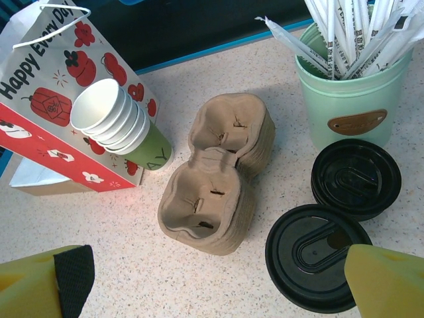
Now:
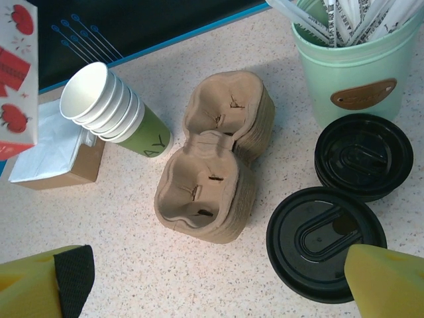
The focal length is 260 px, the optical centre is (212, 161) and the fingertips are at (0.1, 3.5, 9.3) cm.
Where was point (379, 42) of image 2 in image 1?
[372, 78]
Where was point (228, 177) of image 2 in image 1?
[230, 191]
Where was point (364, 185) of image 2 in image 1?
[356, 205]
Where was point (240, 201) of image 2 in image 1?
[240, 214]
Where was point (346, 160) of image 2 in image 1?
[340, 181]
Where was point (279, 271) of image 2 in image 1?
[276, 282]
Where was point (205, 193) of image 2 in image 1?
[206, 206]
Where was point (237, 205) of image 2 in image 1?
[238, 219]
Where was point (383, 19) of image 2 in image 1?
[376, 58]
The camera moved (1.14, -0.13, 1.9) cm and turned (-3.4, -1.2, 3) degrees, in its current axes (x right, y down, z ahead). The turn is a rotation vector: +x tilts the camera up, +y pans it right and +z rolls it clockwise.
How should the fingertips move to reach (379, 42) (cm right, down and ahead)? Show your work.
In image 1: (372, 78)
Lens distortion: small
Without the rotation = (372, 78) rotated by (3.4, 1.2, -3) degrees = (378, 51)
Parallax in y = 51 - 42 = 9 px, too small to triangulate
Depth by eye ≈ 20.0 cm
Right of the camera ≈ 13.0 cm
Down from the camera ≈ -9.3 cm
Offset = (right, down, depth) - fingertips = (13.0, -9.3, 20.0) - (0.1, 3.5, 9.3) = (12.9, -12.8, 10.7) cm
Would closing now pinch that exact spot? no
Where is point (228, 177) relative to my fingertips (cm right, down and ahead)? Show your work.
In image 1: (230, 191)
Lens distortion: small
Without the rotation = (230, 191) rotated by (3.4, 1.2, -3) degrees = (237, 174)
Parallax in x = 237 - 228 = 9 px, too small to triangulate
Depth by eye ≈ 28.1 cm
Right of the camera = (x - centre x) × depth / focal length = (228 - 212) × 28.1 / 260 = 1.7 cm
Down from the camera = (y - centre y) × depth / focal length = (177 - 161) × 28.1 / 260 = 1.7 cm
Offset = (right, down, depth) - fingertips = (1.7, 1.7, 28.1) - (0.1, 3.5, 9.3) = (1.6, -1.8, 18.8) cm
Would closing now pinch that exact spot? no
